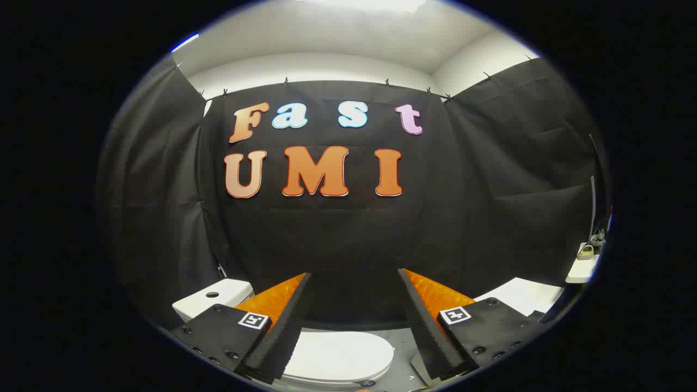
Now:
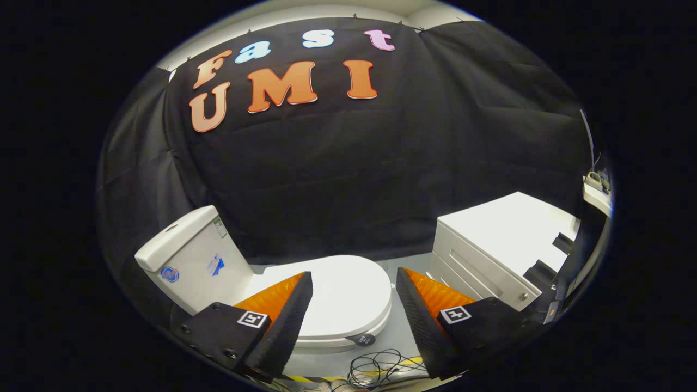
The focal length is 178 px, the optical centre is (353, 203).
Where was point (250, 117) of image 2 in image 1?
[283, 199]
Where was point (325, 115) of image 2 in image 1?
[352, 210]
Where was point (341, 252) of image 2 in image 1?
[349, 328]
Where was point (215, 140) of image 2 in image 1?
[246, 209]
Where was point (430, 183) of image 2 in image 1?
[440, 273]
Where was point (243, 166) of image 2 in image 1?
[271, 243]
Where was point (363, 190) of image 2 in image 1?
[378, 279]
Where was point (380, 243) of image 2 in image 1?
[386, 318]
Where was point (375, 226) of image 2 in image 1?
[384, 308]
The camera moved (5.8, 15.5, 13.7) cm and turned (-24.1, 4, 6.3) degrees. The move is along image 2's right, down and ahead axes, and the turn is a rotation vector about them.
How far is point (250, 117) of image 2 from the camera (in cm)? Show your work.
Match in image 1: (283, 199)
Lens distortion: too large to triangulate
Depth ≈ 73.4 cm
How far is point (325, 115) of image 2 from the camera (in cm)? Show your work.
Match in image 1: (352, 210)
Lens distortion: too large to triangulate
Depth ≈ 81.8 cm
